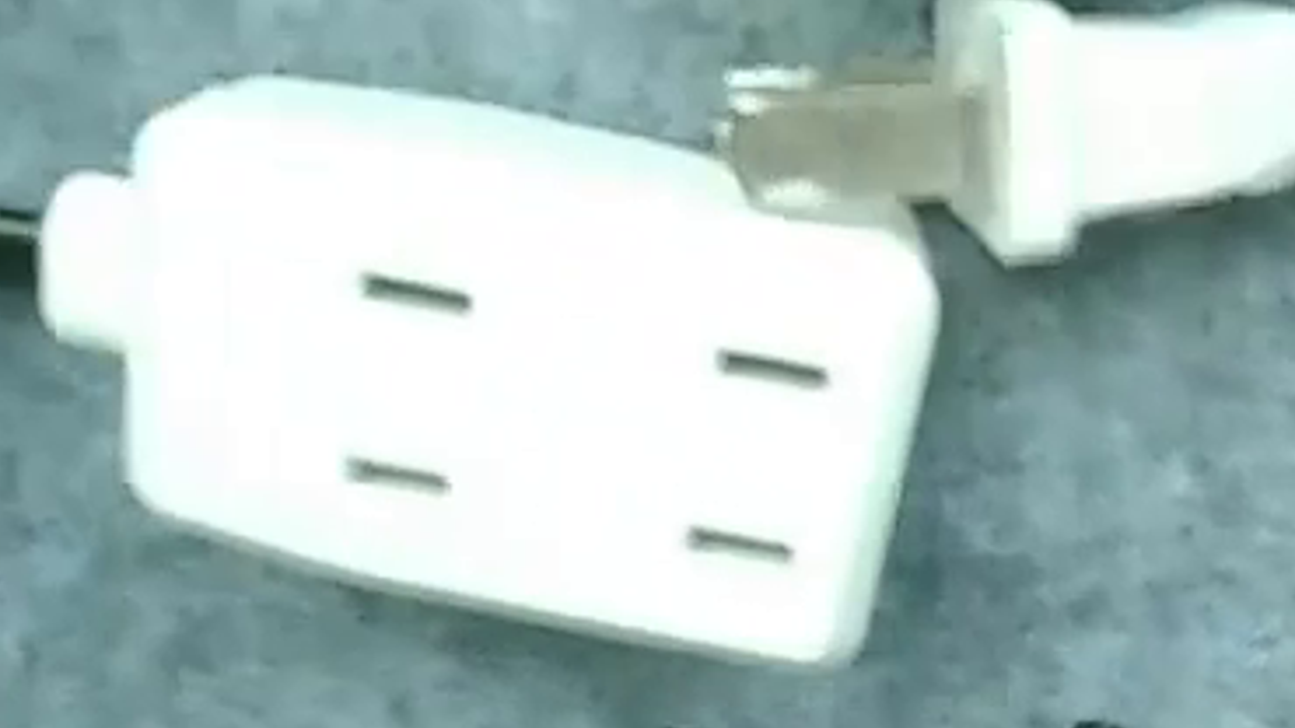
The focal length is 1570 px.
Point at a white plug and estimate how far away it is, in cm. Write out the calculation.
Pixel: (484, 358)
Edge pixels: (43, 262), (909, 449)
Size in the image = √((909 − 43)² + (449 − 262)²) = 886 px
Actual size ≈ 5.7 cm
Depth = focal length × actual size ÷ size in the image = 1570 × 5.7 ÷ 886 = 10.1 cm
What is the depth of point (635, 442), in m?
0.100
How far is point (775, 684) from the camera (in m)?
0.128
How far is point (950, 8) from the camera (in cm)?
10.2
